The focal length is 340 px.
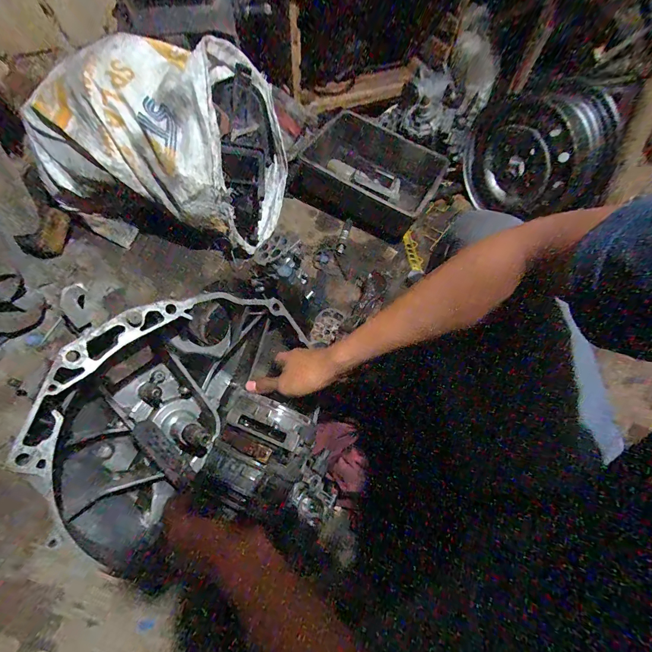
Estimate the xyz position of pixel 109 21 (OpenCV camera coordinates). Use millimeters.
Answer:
(-590, -831, 913)

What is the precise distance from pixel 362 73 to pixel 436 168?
35.8 cm

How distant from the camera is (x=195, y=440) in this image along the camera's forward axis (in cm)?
44.8

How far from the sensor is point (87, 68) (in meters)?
0.727

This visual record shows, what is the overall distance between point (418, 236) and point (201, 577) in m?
0.948

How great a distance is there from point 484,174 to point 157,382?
0.920m

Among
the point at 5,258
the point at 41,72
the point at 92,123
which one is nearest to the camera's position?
the point at 92,123

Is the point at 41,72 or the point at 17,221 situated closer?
the point at 17,221

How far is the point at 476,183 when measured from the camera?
0.955m

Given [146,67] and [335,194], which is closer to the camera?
[146,67]

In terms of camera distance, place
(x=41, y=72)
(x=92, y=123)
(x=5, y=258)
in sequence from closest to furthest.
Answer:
(x=92, y=123)
(x=5, y=258)
(x=41, y=72)

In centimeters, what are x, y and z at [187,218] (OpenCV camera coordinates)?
(-35.7, -27.6, 86.2)

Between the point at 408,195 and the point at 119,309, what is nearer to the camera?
the point at 119,309

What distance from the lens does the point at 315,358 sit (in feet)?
1.430

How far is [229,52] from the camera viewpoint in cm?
79.0

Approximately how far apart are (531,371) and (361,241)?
0.736 meters

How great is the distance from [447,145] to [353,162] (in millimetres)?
304

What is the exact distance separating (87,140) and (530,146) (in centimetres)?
97.3

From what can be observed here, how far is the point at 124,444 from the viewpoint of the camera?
47.9cm

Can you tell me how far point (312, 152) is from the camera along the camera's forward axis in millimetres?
1101

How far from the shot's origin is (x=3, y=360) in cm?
80.6

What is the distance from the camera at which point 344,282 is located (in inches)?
37.65

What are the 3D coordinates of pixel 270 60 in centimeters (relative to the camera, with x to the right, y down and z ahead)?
(-15.9, -76.0, 96.1)
